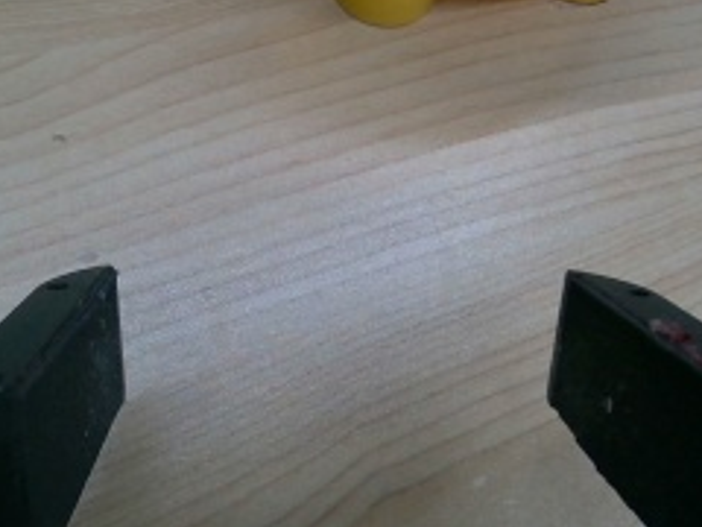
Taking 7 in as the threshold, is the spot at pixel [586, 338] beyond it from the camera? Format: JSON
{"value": false}

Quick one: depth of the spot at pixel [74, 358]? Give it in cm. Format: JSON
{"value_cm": 7.5}

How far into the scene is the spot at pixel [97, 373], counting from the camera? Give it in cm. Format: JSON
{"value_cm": 8.3}

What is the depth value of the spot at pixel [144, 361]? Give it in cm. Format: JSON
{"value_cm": 11.5}

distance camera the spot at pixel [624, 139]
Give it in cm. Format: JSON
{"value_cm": 16.9}

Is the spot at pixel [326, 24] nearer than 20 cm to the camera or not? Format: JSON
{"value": true}

